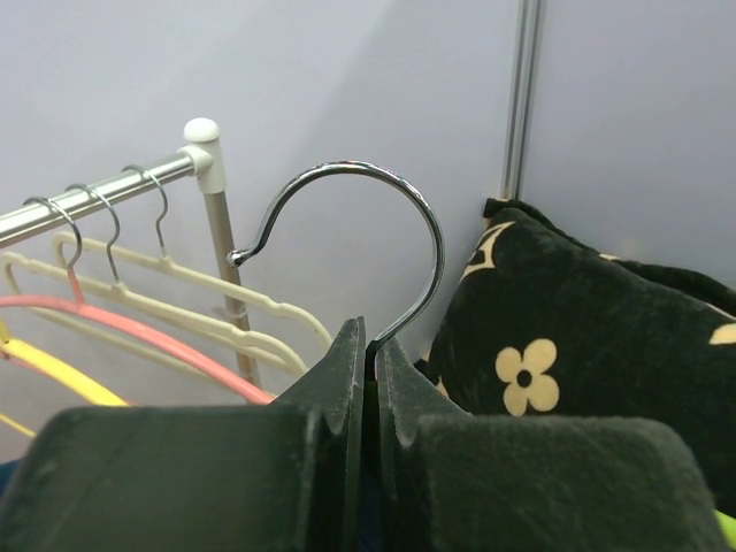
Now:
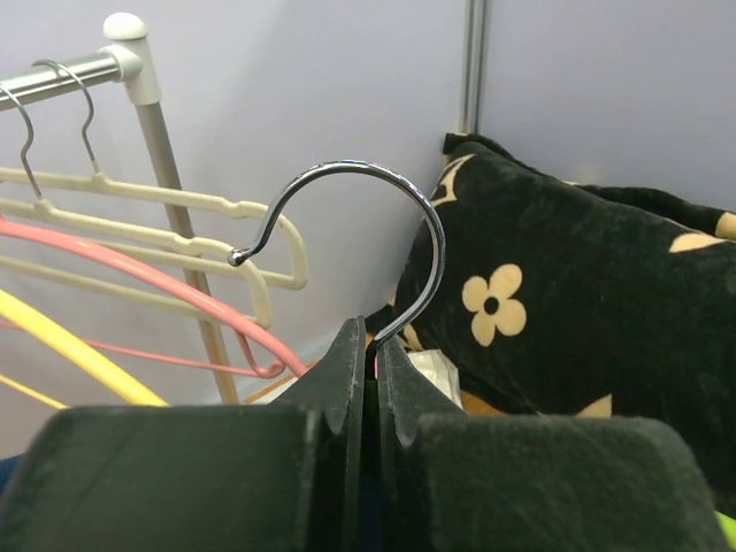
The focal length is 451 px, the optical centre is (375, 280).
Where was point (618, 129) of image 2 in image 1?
[660, 208]
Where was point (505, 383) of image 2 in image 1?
hidden
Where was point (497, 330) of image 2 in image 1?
[529, 404]
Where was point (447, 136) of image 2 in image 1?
[488, 200]
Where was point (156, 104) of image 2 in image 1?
[222, 192]
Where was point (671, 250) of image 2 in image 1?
[711, 341]
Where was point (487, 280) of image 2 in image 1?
[521, 352]
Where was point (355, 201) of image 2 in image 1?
[395, 262]
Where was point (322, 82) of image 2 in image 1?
[370, 153]
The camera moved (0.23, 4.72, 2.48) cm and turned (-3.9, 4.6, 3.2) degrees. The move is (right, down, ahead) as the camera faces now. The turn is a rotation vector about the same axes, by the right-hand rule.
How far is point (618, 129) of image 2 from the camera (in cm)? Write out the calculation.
Match in image 1: (660, 208)
Lens distortion: small
Corrected for the turn = (660, 208) rotated by (3.9, -4.6, -3.2) degrees = (610, 166)
Disparity in y = 166 - 129 = 37 px
Pixels from centre = 166 - 280 = -114 px
Depth = (focal length * move down - pixels from centre * move ahead) / disparity = (451 * 4.72 - (-114) * 2.48) / 37 = (2128.72 - (-282.72)) / 37 = 2411.44 / 37 = 65.2 cm
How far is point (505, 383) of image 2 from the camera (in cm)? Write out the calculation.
Match in image 1: hidden, so can't triangulate
Depth by eye ~ 63.6 cm
